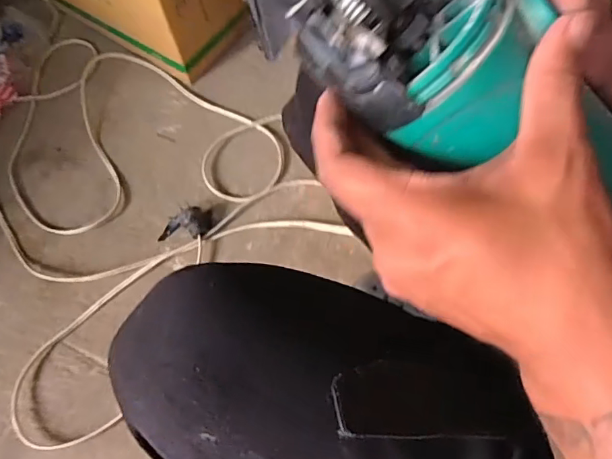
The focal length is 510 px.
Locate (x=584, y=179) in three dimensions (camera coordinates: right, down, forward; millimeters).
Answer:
(97, -18, 181)

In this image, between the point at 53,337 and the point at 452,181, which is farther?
the point at 53,337

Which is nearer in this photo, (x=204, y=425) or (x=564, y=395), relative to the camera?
(x=564, y=395)

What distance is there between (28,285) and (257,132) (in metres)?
0.404

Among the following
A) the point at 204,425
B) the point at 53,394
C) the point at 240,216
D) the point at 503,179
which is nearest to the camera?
the point at 503,179

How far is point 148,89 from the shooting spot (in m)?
0.859

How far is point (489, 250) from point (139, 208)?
0.677 meters

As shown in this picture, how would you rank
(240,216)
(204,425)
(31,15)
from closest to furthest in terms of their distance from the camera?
(204,425) < (240,216) < (31,15)

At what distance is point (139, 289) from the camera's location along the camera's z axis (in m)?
0.710

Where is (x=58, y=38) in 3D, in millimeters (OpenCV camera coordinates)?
(-433, -334, 893)

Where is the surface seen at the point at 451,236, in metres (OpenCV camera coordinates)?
(0.051, 0.002, 0.183)

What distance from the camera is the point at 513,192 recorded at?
183 mm

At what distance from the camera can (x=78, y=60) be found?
2.925ft

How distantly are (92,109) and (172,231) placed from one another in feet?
0.875

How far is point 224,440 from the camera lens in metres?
0.241

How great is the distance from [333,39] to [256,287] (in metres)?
0.144

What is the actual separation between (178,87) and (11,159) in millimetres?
287

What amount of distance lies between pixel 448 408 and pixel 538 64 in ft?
0.523

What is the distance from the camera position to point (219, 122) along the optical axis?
0.834 meters

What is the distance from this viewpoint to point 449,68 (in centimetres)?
20.2

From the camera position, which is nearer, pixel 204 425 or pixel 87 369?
pixel 204 425

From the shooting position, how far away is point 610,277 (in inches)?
6.96

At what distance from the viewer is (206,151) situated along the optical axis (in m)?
0.812
